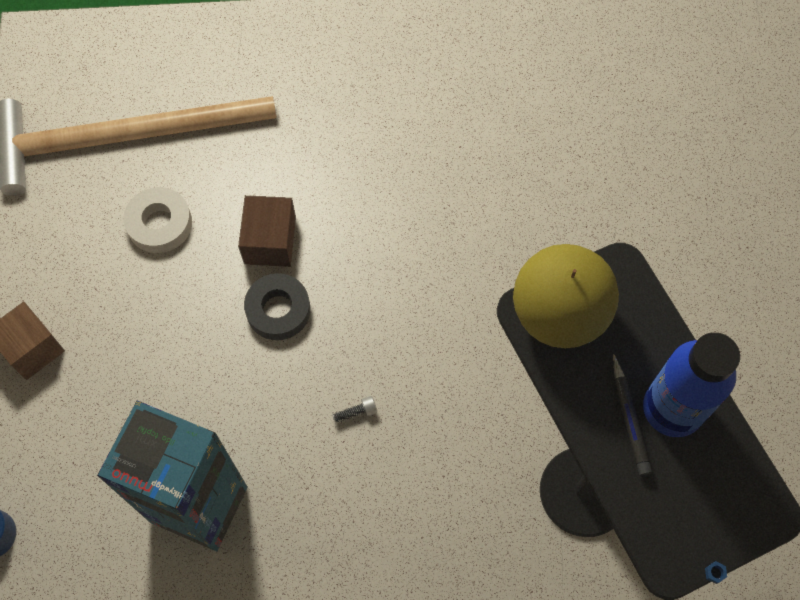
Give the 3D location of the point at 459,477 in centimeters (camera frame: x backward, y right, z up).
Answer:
(-106.3, 5.9, -17.6)

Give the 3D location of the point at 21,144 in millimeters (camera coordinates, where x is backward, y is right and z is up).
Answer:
(-1183, -418, 172)

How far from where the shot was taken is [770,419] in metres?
1.086

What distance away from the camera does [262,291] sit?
1120mm

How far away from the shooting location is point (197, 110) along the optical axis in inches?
47.16

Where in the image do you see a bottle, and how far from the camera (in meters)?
(692, 384), 0.704 meters

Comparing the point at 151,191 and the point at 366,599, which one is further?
the point at 151,191

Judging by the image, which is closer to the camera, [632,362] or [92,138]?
[632,362]

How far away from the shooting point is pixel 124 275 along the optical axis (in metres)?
1.148

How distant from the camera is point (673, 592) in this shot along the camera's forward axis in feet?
2.444

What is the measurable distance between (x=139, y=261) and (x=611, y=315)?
0.579 metres

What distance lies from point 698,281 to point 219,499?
551 millimetres

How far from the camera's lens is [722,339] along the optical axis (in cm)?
69.2

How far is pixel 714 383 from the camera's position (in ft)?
2.289

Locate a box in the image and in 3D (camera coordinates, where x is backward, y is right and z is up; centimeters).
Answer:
(175, 475), at (-86.2, -18.0, -14.1)

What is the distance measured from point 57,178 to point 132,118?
107 mm

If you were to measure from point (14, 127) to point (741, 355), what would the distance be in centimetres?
82.5

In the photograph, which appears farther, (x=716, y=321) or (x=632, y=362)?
(x=716, y=321)

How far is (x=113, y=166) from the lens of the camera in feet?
3.936
